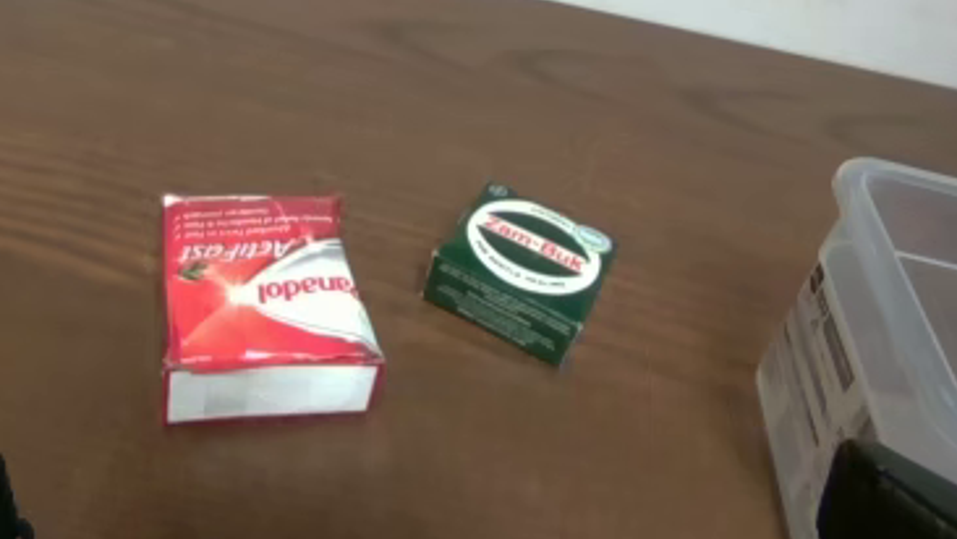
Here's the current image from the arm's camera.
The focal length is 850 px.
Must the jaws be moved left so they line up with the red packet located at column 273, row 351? Yes
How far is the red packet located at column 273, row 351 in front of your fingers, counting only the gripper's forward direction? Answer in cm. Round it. The red packet located at column 273, row 351: 15cm.
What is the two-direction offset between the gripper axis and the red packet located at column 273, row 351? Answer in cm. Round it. Go 4cm to the left and 9cm down.
